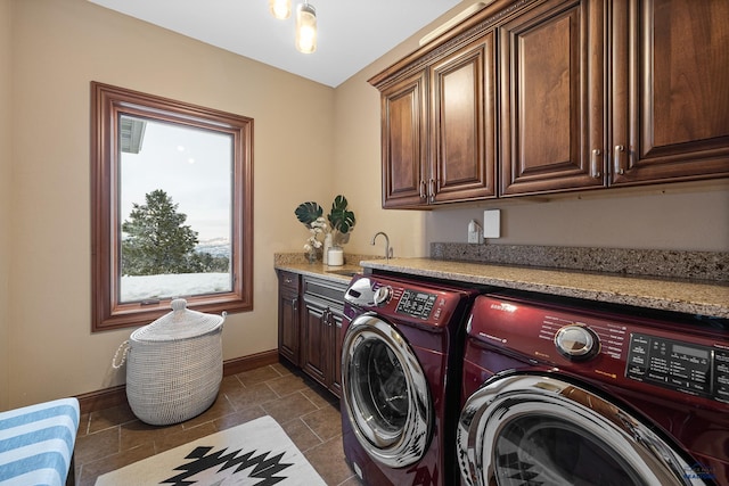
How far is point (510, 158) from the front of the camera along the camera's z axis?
1.41 meters

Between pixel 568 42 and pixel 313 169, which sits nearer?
pixel 568 42

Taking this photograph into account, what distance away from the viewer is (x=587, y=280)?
112 centimetres

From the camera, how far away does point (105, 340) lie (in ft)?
7.07

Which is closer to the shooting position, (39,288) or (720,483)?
(720,483)

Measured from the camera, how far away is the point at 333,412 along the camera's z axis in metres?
2.09

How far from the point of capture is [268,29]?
233cm

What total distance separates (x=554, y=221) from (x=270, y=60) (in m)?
2.68

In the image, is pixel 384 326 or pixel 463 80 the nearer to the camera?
pixel 384 326

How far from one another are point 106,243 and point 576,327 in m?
2.74

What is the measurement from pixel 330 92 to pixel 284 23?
105cm

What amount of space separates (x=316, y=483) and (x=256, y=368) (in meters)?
1.47

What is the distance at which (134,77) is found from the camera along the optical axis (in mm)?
2246

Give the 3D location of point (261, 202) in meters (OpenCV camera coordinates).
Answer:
(-0.95, -0.38, 2.83)

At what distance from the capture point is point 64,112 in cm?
200

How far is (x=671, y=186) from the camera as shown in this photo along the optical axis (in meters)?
1.21

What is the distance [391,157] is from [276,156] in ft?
4.55

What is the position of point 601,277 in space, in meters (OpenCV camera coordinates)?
(0.96, 0.14, 1.23)

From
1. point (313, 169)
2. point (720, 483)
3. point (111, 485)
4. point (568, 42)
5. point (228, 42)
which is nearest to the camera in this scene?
point (720, 483)

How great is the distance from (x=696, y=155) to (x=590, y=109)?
0.35 metres

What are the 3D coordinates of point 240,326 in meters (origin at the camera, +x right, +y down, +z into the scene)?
(-1.10, 0.74, 2.72)

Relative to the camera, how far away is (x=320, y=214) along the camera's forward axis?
119 inches

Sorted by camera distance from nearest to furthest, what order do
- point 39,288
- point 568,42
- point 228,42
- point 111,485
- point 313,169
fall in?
point 568,42, point 111,485, point 39,288, point 228,42, point 313,169
